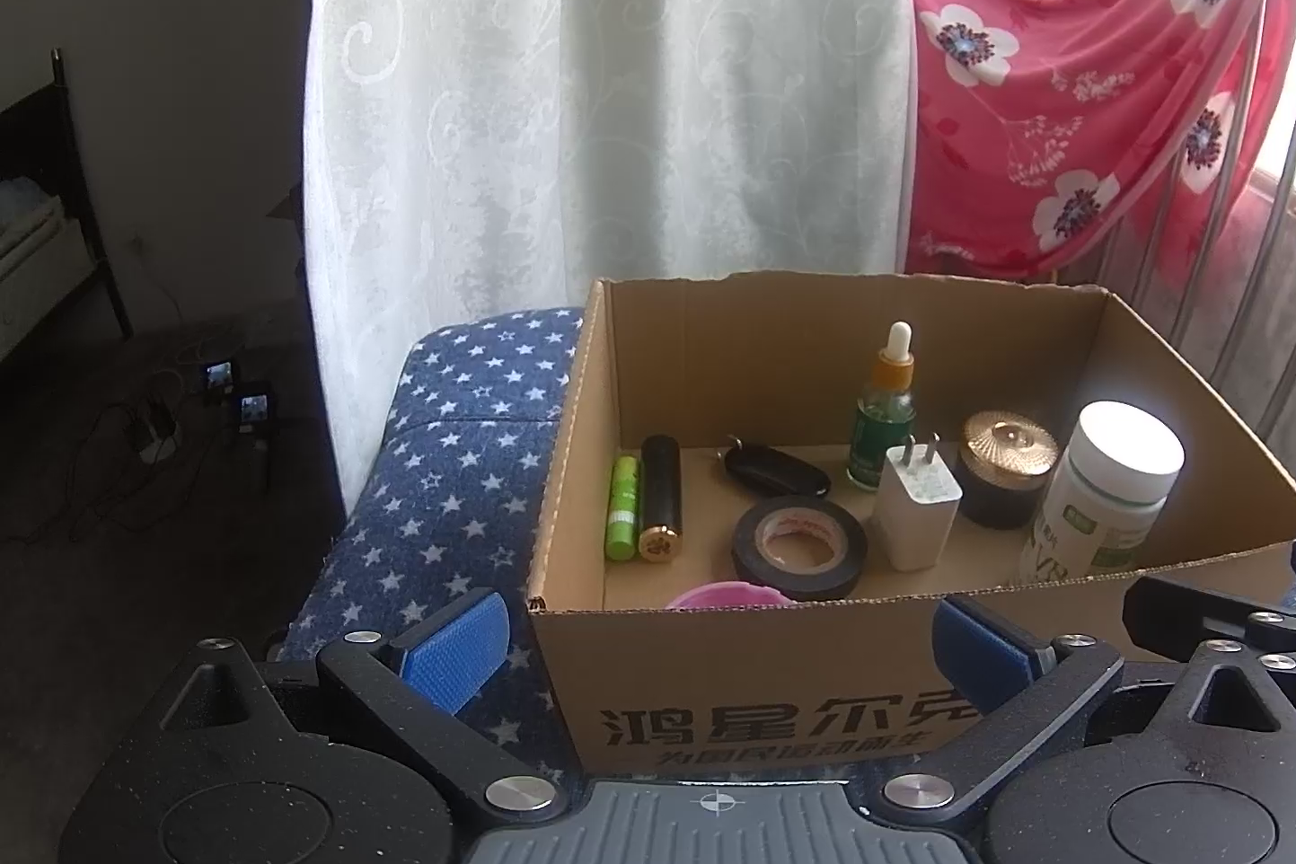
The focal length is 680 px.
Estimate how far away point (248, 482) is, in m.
1.03
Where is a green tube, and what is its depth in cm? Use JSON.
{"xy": [621, 535], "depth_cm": 32.4}
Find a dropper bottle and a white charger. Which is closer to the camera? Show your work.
Dropper bottle: pixel (886, 405), depth ≈ 34.5 cm
White charger: pixel (921, 494), depth ≈ 30.5 cm
Compare the depths: 30.5 < 34.5
Closer to the camera: white charger
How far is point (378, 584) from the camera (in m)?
0.31
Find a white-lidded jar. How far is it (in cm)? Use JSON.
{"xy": [1110, 486], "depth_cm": 23.8}
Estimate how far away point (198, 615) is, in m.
0.80
